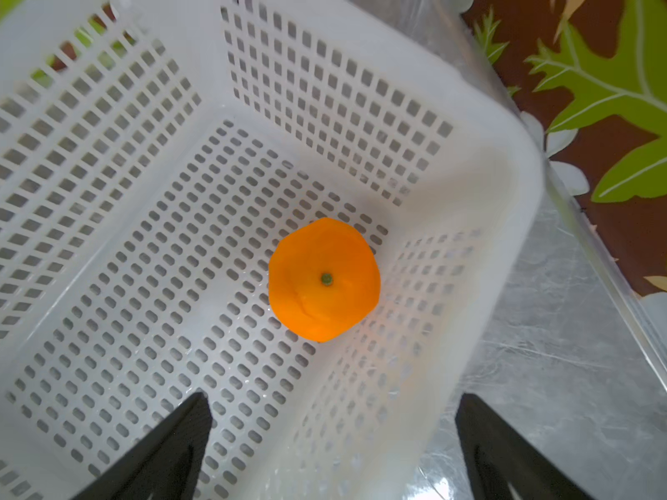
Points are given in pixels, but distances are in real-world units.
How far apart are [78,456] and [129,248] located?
0.136 metres

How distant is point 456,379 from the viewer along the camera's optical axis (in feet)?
0.399

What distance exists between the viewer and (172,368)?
0.206m

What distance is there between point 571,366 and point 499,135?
0.191 m

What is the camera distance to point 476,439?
8.5cm

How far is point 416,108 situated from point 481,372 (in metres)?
0.186

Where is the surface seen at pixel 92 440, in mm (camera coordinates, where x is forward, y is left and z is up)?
(193, 167, -123)

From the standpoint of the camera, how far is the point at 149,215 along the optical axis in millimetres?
214

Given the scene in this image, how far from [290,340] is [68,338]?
159 mm

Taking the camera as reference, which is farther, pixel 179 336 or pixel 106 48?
pixel 179 336

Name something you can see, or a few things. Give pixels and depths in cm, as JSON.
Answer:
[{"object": "white perforated basket", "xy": [107, 225], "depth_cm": 20.8}]

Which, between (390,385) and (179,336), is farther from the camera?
(179,336)

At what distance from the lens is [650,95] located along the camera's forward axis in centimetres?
21.1

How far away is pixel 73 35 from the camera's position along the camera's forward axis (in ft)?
0.491

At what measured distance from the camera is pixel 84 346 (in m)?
0.202

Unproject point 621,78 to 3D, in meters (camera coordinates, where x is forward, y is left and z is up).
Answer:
(0.223, -0.228, 0.127)

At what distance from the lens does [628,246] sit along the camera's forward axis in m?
0.266

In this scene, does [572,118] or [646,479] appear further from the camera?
[572,118]
